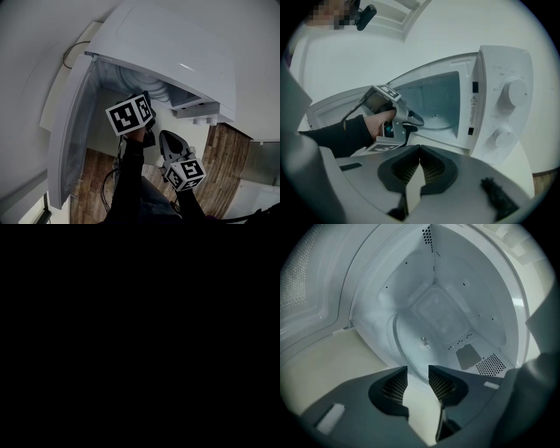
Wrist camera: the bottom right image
I'm trying to figure out if point (x=471, y=335) or point (x=436, y=389) is closer to the camera. Which?
Answer: point (x=436, y=389)
Between point (x=381, y=278) and point (x=448, y=316), which is at greater depth?
Answer: point (x=448, y=316)
Given point (x=358, y=313) and point (x=445, y=275), return the one farther from the camera.
Answer: point (x=445, y=275)
the depth at point (x=443, y=337)?
Answer: 13 inches
